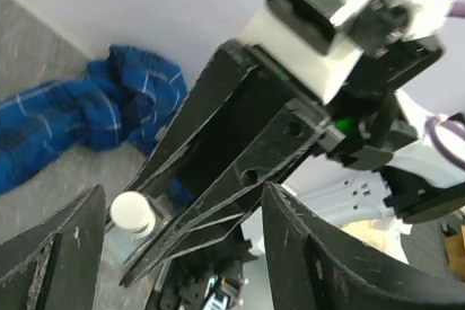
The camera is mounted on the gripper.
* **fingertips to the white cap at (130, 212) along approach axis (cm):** 1.1
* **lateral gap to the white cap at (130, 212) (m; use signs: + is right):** -0.022
